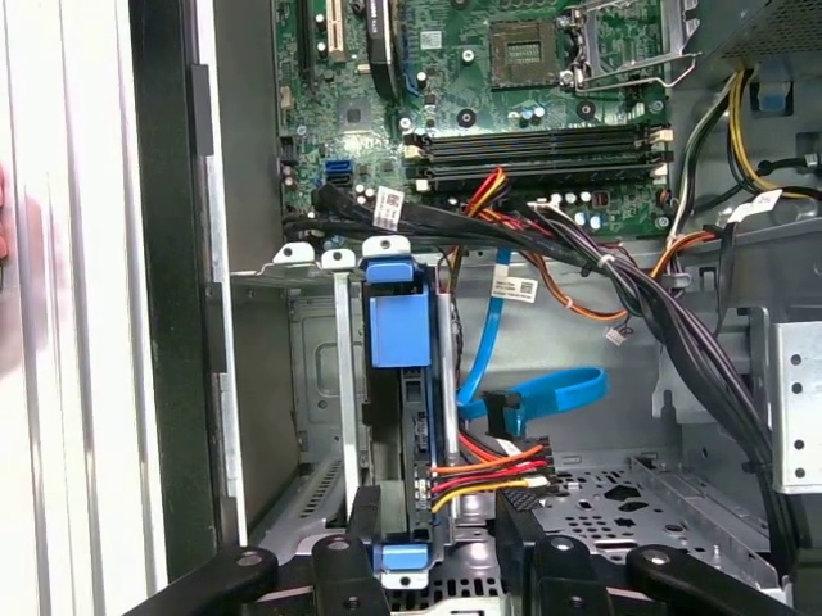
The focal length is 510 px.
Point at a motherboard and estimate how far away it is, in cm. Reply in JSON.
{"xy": [412, 96], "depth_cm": 32.2}
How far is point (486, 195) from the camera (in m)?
0.258
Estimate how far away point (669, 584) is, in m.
0.099
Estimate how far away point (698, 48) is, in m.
0.287
